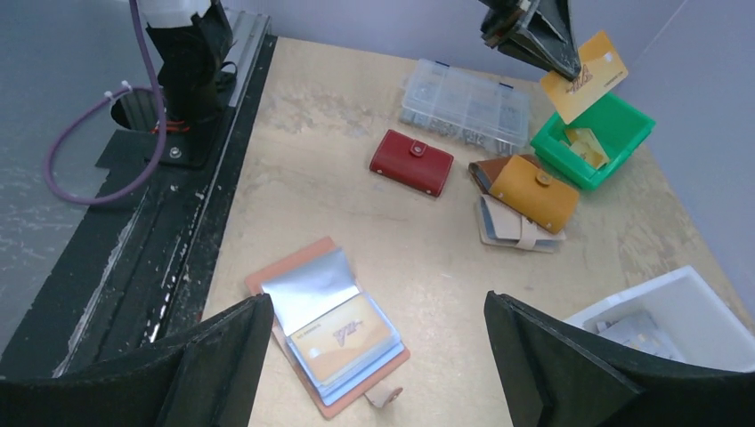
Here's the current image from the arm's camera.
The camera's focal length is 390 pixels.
Query: How far to the side of the end effector does the red pouch lie in m?
Result: That's 0.04 m right.
Query: How far must you still advance to be level with the gold card at (572, 95) in m?
Result: 0.28 m from the fingertips.
Query: How far apart sideways are the gripper tips and the gold card at (572, 95), and in what direction in m?
Result: 0.20 m right.
